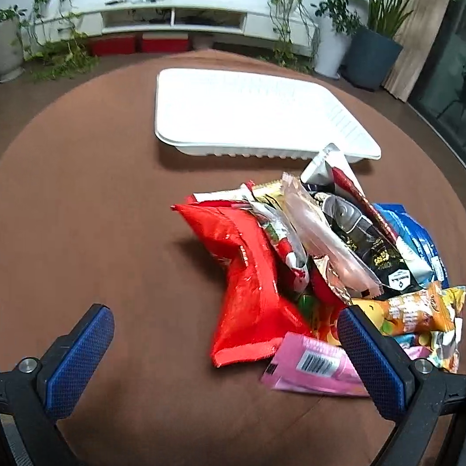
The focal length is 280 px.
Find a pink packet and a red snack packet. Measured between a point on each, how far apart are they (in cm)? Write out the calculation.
Pink packet: at (305, 364), depth: about 15.7 cm
Red snack packet: at (256, 316), depth: about 16.0 cm
Difference in the image plane: about 4.7 cm
Depth difference = 16.0 - 15.7 = 0.3 cm
Total distance = sqrt(difference in the image plane^2 + depth difference^2) = sqrt(4.7^2 + 0.3^2) = 4.7 cm
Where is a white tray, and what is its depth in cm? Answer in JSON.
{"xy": [207, 111], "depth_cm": 36.4}
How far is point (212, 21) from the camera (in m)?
1.61
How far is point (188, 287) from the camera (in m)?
0.22
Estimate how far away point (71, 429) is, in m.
0.13
